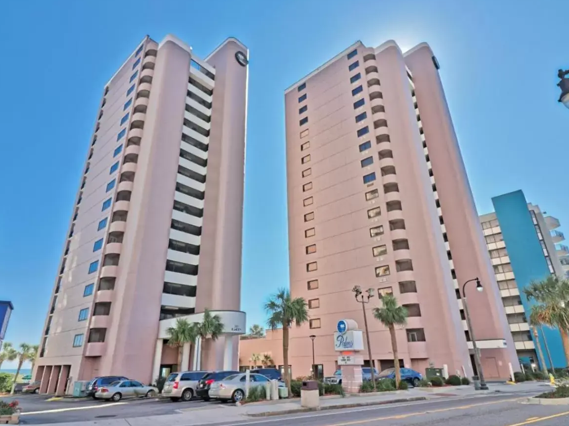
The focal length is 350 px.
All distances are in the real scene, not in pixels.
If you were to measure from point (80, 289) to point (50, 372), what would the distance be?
10330 mm

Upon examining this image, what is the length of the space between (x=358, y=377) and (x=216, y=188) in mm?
35434

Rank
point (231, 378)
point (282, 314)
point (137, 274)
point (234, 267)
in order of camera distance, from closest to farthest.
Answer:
point (231, 378) → point (282, 314) → point (137, 274) → point (234, 267)

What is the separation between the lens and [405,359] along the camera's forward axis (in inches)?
1678

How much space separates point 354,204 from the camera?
55.0 meters

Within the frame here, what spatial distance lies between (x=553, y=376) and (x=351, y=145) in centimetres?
4159

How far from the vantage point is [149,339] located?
128 ft

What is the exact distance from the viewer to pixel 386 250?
159 feet

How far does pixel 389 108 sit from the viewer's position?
5779cm

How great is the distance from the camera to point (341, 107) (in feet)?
209

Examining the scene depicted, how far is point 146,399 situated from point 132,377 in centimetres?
1020

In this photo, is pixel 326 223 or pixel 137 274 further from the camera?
pixel 326 223

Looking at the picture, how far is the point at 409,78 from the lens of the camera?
2631 inches

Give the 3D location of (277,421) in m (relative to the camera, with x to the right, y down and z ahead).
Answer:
(-0.27, 8.02, 13.41)

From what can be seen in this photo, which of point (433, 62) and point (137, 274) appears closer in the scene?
point (137, 274)

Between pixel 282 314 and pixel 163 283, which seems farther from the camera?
pixel 163 283

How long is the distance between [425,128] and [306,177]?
2311 cm

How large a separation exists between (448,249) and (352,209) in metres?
16.7

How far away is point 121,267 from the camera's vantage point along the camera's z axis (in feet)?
136

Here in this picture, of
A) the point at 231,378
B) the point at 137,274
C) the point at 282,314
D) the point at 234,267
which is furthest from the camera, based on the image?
the point at 234,267

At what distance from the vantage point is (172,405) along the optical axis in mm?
21002

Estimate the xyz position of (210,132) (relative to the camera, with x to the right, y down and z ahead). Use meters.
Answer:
(-11.92, -13.03, 56.72)

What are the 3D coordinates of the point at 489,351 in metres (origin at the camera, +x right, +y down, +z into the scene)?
(28.34, 19.21, 47.92)
